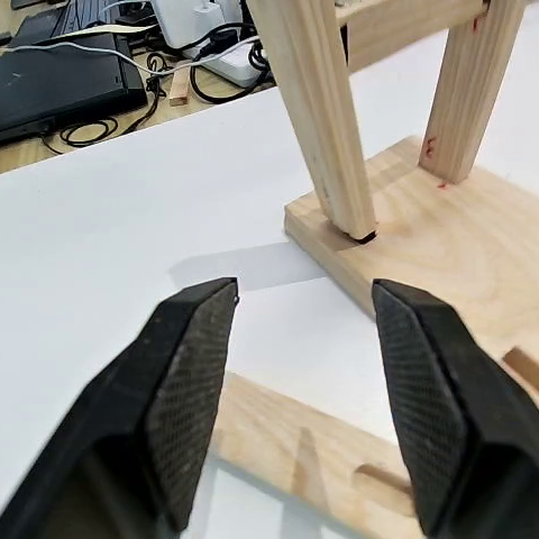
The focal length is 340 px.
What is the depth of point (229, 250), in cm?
27.2
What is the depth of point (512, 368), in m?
0.164
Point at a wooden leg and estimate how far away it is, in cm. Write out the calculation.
Pixel: (478, 49)
Opposite edges: (440, 76), (497, 94)
Size in pixels = √((497 − 440)² + (94 − 76)²) = 60 px
Physical size ≈ 3.6 cm
Distance from the camera = focal length × physical size / size in pixels = 340 × 3.6 / 60 = 20.4 cm
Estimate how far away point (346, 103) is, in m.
0.152
